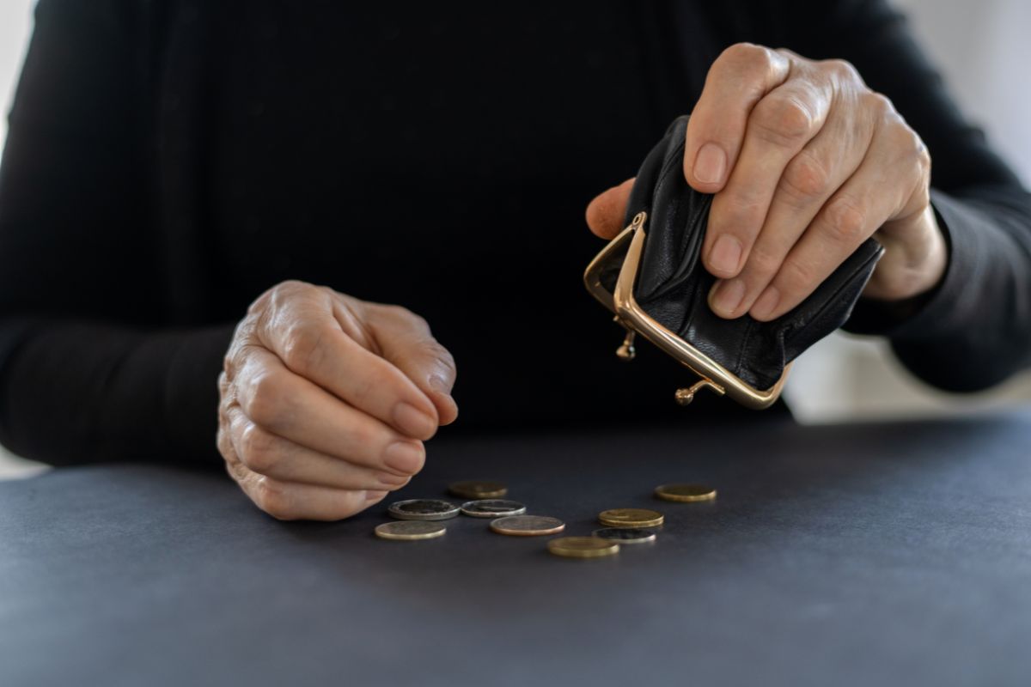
What is the depth separation between pixel (786, 139) and pixel (912, 300), the farther of the two?
(a) 302 mm
(b) 141 mm
Answer:
(b)
What's the distance between the coin at pixel (527, 525) and the black leather purse at pixel (682, 288)?
(a) 96 mm
(b) 193 mm
Answer:
(a)
Is the coin at pixel (527, 525) nearer than 1000 mm to the camera or not?
(a) Yes
(b) No
Answer:
(a)
I'd like to know the distance between pixel (370, 369) and pixel (786, 139).
(a) 156 mm
(b) 96 mm
(c) 60 mm
Answer:
(a)
What's the spatial distance between pixel (808, 270) and pixel (912, 300)?
(a) 66 mm
(b) 143 mm
Answer:
(b)
Please tell me the depth of pixel (370, 369) as seen from the camera.
(a) 450 mm
(b) 1890 mm
(c) 3876 mm
(d) 922 mm
Answer:
(a)
